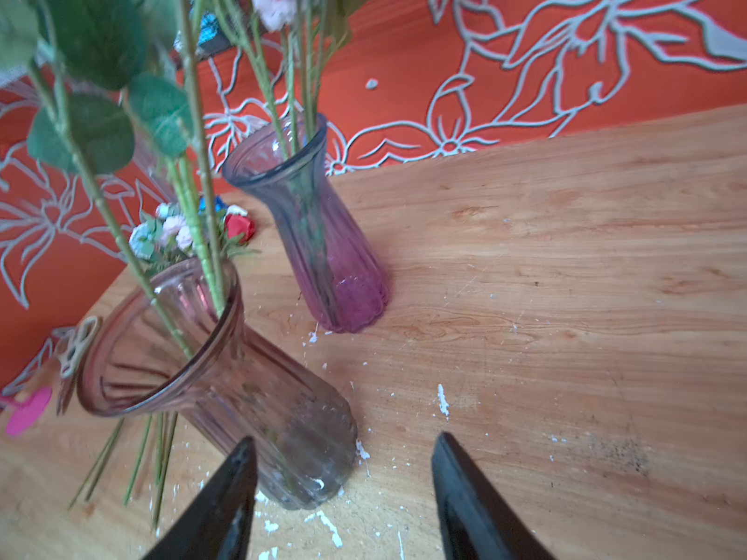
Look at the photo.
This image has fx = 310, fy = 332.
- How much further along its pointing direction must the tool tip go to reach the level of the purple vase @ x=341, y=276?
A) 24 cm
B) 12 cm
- A) 24 cm
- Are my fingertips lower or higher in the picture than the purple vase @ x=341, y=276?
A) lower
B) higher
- A) lower
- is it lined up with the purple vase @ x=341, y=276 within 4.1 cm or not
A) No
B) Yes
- A) No
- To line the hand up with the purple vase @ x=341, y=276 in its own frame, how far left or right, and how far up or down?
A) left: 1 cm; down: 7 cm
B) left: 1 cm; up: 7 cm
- A) left: 1 cm; down: 7 cm
